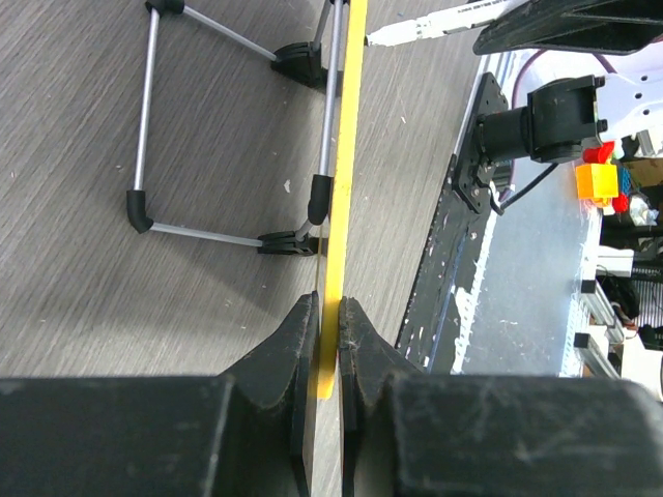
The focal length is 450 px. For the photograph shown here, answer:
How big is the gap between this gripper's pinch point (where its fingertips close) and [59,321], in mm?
174

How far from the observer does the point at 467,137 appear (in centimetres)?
56.8

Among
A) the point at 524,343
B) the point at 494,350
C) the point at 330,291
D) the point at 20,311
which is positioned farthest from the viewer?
the point at 524,343

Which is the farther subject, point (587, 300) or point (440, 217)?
point (587, 300)

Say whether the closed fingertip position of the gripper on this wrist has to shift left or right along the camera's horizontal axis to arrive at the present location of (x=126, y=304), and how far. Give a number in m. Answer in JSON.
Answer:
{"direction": "left", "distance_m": 0.121}

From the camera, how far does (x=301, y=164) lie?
372mm

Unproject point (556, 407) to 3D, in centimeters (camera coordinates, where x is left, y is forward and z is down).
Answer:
(-1.7, 3.3, 1.2)

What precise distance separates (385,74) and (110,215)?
31.9 centimetres

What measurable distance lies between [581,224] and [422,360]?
61.3cm

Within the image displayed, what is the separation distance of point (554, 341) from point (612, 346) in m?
0.362

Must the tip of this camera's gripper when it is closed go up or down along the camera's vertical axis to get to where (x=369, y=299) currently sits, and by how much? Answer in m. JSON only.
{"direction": "down", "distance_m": 0.030}

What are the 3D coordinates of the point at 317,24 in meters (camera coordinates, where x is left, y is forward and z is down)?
(0.012, 0.390, -0.196)

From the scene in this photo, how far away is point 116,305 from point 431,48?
1.486 ft

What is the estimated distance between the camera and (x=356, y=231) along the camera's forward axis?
0.421m

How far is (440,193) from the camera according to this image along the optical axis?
529mm

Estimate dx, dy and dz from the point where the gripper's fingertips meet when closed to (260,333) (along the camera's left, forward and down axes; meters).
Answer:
(0.051, 0.188, 0.046)

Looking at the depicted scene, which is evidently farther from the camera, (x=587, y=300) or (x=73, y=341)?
(x=587, y=300)

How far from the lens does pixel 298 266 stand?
14.43 inches

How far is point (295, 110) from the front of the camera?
1.214ft

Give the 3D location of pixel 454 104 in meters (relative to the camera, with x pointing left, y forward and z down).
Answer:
(-0.154, 0.561, -0.181)

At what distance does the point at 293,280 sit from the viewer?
1.189ft

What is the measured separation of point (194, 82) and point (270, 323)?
18.2 centimetres

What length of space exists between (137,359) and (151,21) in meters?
0.212

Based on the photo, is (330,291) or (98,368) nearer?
(330,291)

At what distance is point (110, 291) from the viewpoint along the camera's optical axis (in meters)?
0.262

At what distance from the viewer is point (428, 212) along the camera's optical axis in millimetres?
508

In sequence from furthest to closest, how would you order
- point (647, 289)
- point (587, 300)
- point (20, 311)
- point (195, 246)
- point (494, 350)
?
1. point (647, 289)
2. point (587, 300)
3. point (494, 350)
4. point (195, 246)
5. point (20, 311)
